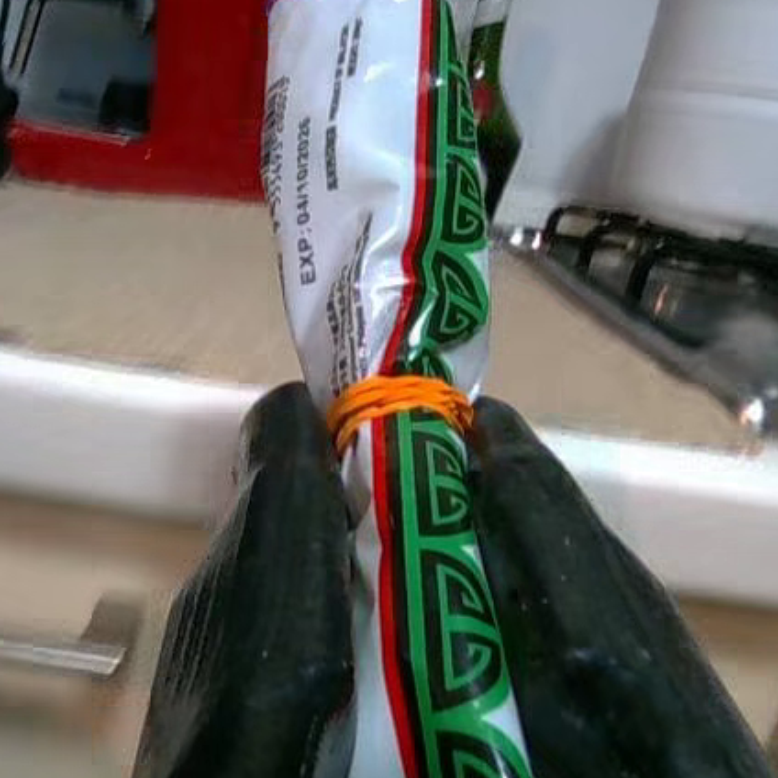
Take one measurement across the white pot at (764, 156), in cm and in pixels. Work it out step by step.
Real size: about 8.9 cm
Edges: (752, 237), (773, 99)
Size in pixels = sqrt((773 - 752)^2 + (237 - 99)^2) = 140 px
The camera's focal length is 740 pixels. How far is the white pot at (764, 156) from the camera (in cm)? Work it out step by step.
Distance from the camera = focal length * real size / size in pixels = 740 * 8.9 / 140 = 47.0 cm
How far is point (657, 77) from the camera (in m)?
0.52
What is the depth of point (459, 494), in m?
0.07
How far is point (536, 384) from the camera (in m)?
0.26
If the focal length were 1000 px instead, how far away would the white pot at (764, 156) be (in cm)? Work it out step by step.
Distance from the camera = focal length * real size / size in pixels = 1000 * 8.9 / 140 = 63.6 cm
